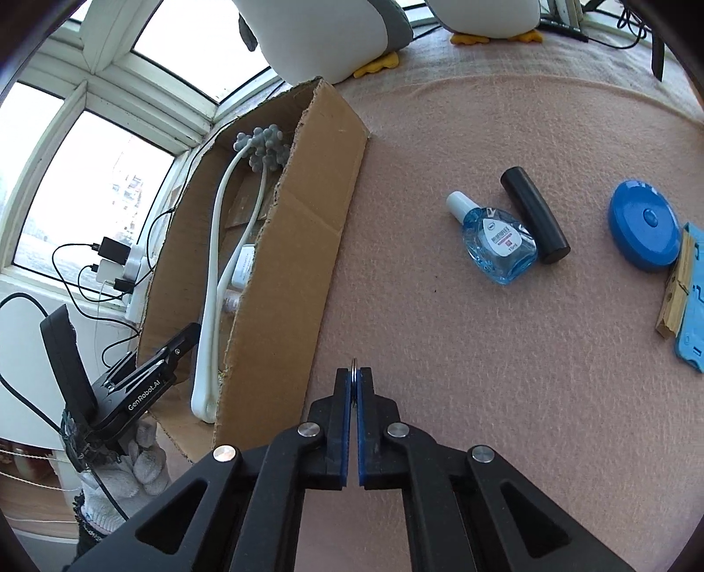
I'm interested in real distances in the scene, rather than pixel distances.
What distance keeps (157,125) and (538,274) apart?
0.695 metres

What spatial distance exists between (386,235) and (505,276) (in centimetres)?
7.6

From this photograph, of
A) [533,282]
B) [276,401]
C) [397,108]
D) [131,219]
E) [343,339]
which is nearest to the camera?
[533,282]

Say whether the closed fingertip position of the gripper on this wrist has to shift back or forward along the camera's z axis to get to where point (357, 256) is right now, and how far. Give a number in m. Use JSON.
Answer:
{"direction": "forward", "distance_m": 0.037}

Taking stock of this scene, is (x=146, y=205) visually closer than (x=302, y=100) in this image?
No

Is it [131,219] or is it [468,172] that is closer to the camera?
[468,172]

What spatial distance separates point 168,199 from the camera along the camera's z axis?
1.489ft

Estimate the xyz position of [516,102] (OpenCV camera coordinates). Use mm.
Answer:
(117, -146, 127)

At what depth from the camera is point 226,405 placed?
10.6 centimetres

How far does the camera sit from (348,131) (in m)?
0.159

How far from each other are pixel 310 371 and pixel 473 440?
100 millimetres

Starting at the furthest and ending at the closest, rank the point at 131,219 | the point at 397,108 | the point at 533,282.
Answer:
the point at 131,219, the point at 397,108, the point at 533,282

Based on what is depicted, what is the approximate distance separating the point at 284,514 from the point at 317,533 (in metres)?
0.140

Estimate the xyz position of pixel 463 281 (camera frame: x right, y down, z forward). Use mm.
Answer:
(56, -12, 129)

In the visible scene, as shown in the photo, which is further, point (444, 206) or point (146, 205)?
point (146, 205)

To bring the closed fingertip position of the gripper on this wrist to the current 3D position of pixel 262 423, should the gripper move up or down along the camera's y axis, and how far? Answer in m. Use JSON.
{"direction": "down", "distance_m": 0.024}

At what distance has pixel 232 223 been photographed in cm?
24.7

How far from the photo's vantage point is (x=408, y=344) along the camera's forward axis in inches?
5.41

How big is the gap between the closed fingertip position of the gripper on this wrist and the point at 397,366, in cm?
2.4

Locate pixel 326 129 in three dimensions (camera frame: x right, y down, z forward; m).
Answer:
(-0.016, -0.106, 0.138)

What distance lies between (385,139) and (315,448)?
20.2cm

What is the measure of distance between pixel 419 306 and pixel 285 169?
0.320 ft

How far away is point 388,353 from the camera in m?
0.142

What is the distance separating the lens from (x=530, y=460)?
0.091 meters

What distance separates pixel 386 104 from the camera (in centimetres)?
18.8

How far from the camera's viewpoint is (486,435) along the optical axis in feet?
0.348

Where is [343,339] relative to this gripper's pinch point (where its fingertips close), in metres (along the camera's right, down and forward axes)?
(-0.007, -0.017, 0.029)
